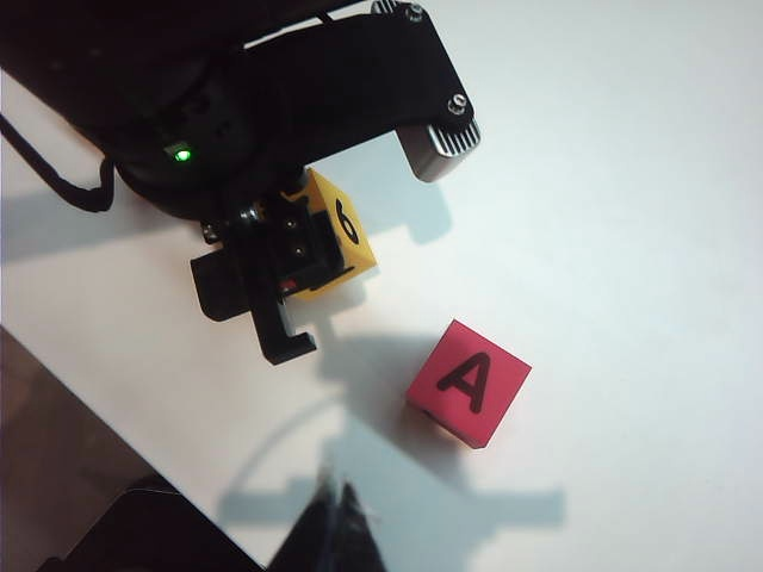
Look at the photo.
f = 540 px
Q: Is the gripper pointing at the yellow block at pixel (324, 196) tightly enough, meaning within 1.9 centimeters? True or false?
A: false
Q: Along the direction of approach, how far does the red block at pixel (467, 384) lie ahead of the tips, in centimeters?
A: approx. 16.1 centimeters
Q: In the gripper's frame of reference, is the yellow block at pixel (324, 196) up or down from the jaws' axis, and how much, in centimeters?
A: down by 2.5 centimeters
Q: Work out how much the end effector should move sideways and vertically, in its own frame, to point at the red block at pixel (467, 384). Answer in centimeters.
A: right by 4.9 centimeters; down by 11.9 centimeters
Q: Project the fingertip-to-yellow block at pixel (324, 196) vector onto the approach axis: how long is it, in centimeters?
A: approx. 19.9 centimeters
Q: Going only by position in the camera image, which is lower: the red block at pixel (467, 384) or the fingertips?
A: the fingertips
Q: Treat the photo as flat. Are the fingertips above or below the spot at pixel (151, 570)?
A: above
